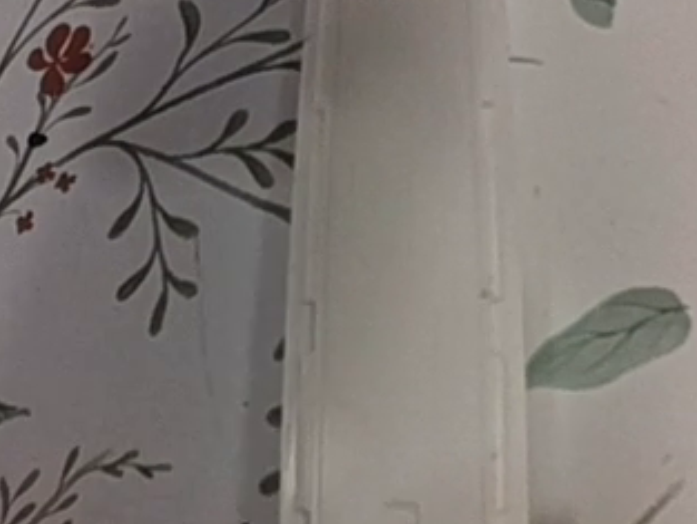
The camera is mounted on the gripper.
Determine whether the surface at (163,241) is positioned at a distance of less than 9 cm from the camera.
no
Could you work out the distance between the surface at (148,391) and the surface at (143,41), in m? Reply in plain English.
The distance separating the surface at (148,391) and the surface at (143,41) is roughly 0.065 m.
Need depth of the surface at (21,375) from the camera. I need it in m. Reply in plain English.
The distance from the camera to the surface at (21,375) is 0.121 m.
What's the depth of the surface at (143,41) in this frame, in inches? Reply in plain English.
Along the camera's viewing axis, the surface at (143,41) is 5.4 in out.
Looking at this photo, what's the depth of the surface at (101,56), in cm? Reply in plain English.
The surface at (101,56) is at a depth of 13.7 cm.
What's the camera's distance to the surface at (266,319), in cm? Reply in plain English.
The surface at (266,319) appears at a camera distance of 11.7 cm.
